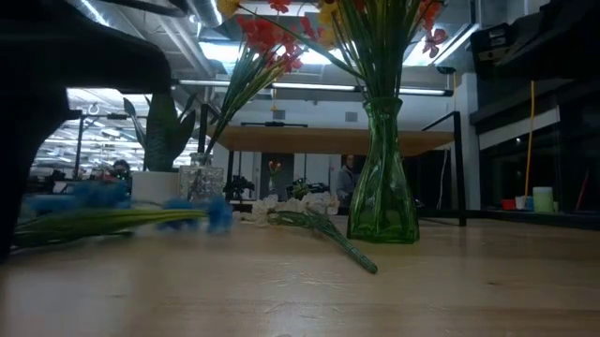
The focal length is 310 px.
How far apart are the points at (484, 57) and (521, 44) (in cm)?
8.4
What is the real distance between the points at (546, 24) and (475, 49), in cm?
8.0
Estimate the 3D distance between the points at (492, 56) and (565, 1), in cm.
7.0
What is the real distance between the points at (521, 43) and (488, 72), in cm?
9.4
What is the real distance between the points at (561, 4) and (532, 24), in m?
0.045
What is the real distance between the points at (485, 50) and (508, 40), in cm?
2.5
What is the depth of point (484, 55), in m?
0.338
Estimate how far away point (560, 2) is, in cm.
27.7
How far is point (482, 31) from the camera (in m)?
0.322
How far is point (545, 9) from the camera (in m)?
0.282
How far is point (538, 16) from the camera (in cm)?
26.3
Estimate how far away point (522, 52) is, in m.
0.242
